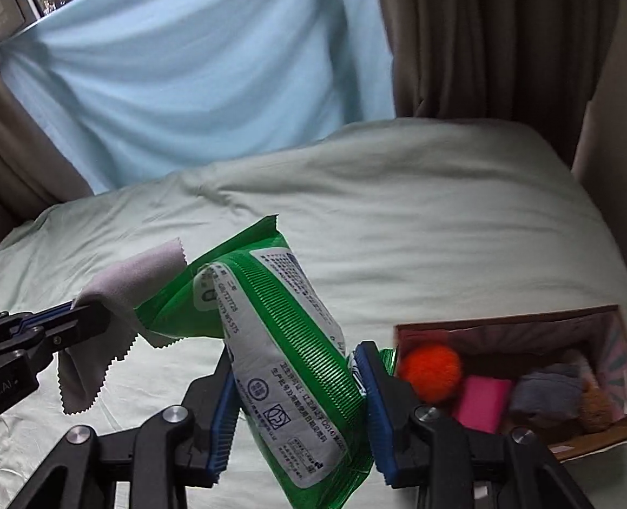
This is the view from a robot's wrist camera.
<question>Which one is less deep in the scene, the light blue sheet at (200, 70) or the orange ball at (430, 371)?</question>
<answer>the orange ball</answer>
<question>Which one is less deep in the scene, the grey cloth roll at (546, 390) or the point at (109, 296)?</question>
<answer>the point at (109, 296)</answer>
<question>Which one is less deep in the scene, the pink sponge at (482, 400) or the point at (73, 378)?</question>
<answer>the point at (73, 378)</answer>
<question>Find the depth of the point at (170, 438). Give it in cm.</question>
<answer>~6.4 centimetres</answer>
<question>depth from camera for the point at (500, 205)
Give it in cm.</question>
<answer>~50.0 centimetres</answer>
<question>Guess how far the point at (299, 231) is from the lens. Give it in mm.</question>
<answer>~573 millimetres</answer>
